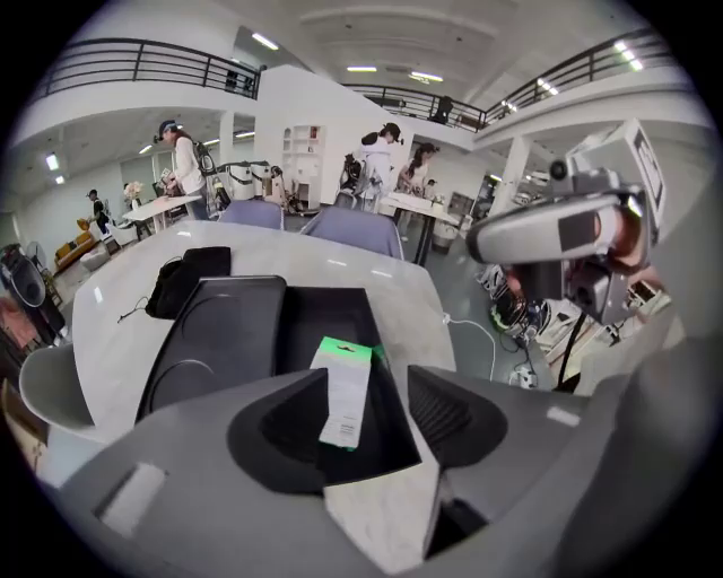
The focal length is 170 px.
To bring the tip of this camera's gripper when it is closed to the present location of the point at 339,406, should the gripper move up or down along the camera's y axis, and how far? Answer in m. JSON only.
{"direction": "down", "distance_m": 0.069}

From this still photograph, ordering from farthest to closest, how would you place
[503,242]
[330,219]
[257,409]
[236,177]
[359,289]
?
[236,177] → [330,219] → [359,289] → [503,242] → [257,409]

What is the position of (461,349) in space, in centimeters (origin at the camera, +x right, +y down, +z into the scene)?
(75.0, 47.4, 116.5)

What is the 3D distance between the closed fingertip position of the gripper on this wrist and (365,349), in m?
0.114

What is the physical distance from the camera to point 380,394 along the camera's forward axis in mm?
186

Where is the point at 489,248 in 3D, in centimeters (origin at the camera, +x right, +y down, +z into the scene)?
(7.1, -2.2, 8.2)

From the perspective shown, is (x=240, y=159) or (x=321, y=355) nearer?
(x=321, y=355)

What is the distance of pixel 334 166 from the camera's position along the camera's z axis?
3012mm

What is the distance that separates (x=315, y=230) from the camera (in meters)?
0.594

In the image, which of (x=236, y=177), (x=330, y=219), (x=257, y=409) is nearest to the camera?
(x=257, y=409)

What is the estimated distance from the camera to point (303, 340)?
0.239 metres

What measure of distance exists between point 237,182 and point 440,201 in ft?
11.790

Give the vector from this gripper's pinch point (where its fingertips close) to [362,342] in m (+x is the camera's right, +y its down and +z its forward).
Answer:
(-0.011, 0.030, 0.143)

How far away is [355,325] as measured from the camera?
0.277m

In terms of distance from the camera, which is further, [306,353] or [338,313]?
[338,313]

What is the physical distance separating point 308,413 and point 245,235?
2.029 ft

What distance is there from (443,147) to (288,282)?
5496 millimetres

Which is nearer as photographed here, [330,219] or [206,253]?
[206,253]

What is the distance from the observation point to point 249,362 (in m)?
0.138

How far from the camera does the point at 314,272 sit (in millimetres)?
387

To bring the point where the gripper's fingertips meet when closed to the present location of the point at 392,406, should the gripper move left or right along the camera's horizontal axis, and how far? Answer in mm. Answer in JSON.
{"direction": "right", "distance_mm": 22}

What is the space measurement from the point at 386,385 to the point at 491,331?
167.8 centimetres

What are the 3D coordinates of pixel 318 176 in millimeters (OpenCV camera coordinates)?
(-960, -2344, 3147)

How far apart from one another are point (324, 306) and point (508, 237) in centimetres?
25.4

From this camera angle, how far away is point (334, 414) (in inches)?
5.72

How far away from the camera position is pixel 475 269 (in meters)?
2.338

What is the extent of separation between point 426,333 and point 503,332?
1.613 metres
